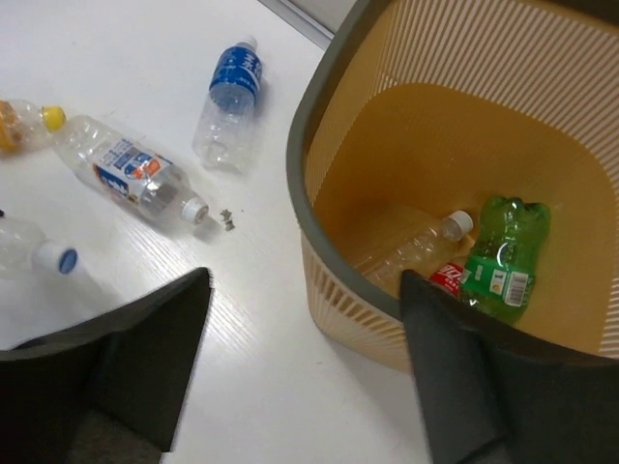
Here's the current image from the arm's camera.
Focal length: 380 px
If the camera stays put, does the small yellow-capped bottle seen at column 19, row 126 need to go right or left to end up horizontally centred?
right
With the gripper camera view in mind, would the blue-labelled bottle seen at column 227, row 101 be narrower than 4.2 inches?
yep
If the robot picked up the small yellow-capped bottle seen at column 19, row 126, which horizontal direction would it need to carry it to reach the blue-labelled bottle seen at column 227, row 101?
right
